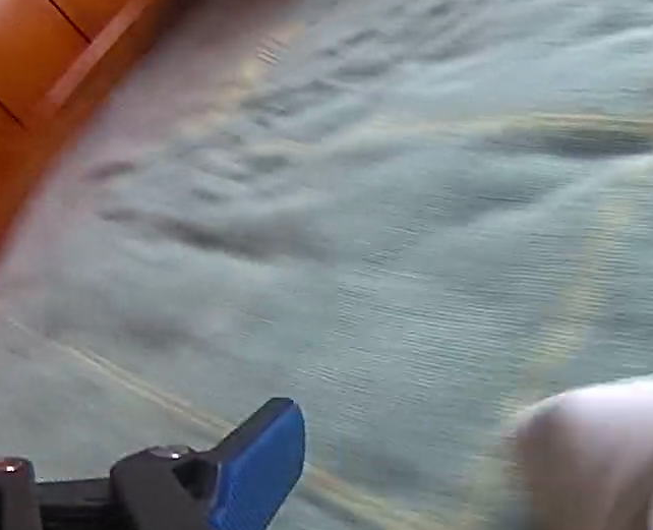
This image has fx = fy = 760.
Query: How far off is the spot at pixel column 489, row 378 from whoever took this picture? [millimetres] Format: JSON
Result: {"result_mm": 204}
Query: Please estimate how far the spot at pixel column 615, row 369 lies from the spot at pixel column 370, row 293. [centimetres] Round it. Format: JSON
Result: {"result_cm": 10}
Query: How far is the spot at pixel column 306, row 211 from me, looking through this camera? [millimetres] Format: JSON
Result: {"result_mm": 336}
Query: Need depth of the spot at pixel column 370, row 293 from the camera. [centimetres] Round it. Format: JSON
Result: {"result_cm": 27}
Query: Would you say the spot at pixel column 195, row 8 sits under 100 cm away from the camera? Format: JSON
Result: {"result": true}
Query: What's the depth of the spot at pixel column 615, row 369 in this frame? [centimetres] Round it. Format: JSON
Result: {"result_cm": 18}
